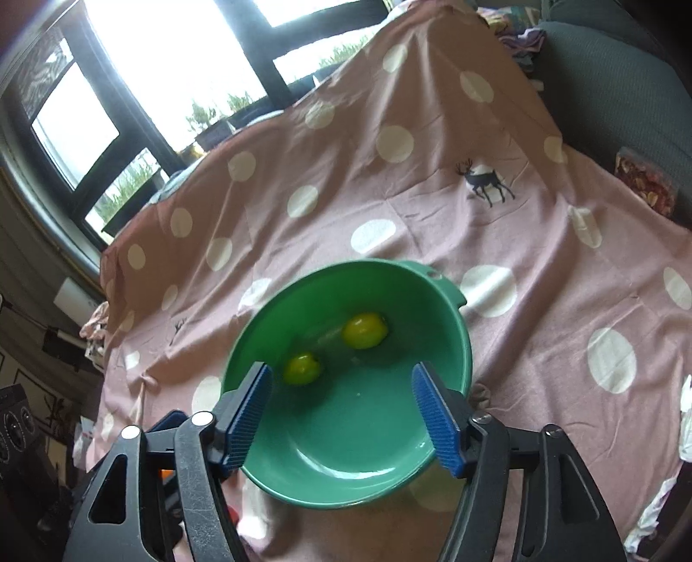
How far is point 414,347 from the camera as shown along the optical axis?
24.2 centimetres

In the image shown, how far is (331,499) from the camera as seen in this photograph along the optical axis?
0.134 metres

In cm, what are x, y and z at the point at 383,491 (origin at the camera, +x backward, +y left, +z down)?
(-11.6, -2.1, 10.7)

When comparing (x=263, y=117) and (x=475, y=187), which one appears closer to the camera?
(x=475, y=187)

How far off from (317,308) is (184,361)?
0.839 feet

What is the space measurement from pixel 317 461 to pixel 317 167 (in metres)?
0.478

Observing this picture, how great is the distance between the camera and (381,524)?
15.4cm

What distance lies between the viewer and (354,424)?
0.226m

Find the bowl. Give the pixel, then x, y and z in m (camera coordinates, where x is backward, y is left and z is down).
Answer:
[446, 298], at (-0.179, -0.071, 0.002)

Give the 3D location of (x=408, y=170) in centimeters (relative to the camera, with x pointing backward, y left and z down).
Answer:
(-40.4, -10.7, -21.2)

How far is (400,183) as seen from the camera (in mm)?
410

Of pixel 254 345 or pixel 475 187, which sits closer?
pixel 254 345

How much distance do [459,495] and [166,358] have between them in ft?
1.458

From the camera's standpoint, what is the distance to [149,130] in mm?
759

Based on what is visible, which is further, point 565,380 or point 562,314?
point 562,314

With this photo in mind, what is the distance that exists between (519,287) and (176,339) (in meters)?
0.503

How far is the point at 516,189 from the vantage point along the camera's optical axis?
0.321 metres

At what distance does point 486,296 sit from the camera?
25.1 cm
